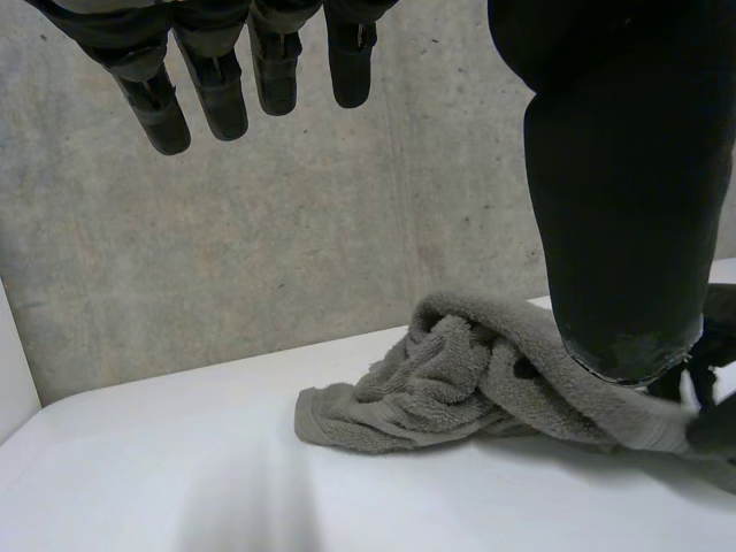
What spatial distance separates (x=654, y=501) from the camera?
28.8 cm

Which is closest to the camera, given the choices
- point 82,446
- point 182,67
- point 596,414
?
point 596,414

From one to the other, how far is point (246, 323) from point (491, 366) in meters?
0.429

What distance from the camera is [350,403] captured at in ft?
1.364

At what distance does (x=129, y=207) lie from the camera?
2.034 ft

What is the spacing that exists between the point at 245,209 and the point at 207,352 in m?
0.221

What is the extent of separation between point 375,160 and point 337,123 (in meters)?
0.077

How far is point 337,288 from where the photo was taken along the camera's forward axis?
70.4cm

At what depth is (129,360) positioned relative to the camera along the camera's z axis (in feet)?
2.146

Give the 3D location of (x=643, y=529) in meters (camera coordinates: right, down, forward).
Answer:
(0.165, 0.150, 0.269)

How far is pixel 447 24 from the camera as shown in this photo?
2.202 ft

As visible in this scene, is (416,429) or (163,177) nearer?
(416,429)

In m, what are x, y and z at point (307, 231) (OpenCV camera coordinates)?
(-0.092, -0.072, 0.679)

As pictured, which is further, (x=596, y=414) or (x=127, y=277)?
(x=127, y=277)

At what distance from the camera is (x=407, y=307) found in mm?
734

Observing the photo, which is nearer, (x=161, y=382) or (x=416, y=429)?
(x=416, y=429)

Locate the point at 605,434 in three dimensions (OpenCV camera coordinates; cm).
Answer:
(17.3, 11.3, 32.7)

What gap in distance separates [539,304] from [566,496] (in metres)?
0.475

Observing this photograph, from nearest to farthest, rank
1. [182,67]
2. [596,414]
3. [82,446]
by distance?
[596,414] → [82,446] → [182,67]

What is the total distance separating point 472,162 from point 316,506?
0.560 meters

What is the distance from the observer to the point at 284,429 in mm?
451

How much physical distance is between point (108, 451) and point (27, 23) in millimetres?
530

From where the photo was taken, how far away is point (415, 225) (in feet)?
2.345
